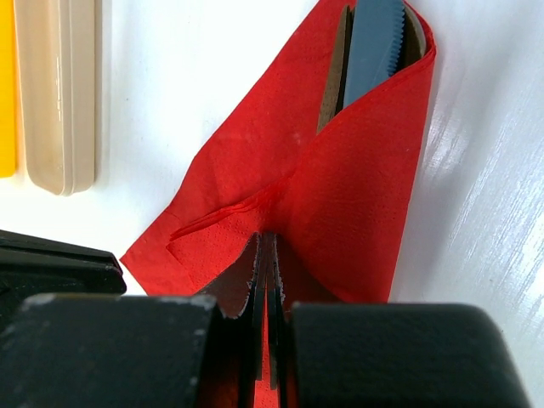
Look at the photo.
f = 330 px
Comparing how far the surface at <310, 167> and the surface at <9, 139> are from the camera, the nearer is the surface at <310, 167>.
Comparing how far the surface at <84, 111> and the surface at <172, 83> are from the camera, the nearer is the surface at <172, 83>.
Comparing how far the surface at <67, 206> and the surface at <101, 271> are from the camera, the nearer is the surface at <101, 271>.
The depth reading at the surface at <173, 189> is 18.2cm.
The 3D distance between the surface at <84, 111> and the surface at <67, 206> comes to 8.7cm.
